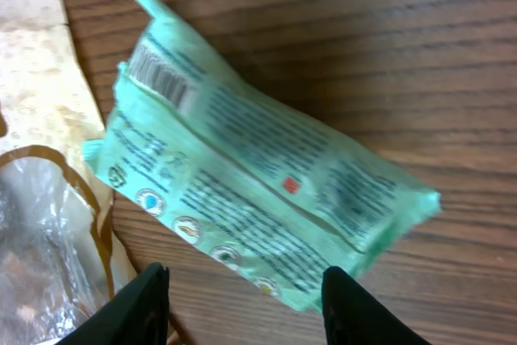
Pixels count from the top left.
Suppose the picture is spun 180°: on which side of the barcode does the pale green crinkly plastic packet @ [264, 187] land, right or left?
left
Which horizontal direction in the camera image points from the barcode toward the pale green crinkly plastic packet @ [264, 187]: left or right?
right
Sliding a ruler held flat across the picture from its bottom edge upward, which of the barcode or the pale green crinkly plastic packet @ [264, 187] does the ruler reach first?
the pale green crinkly plastic packet
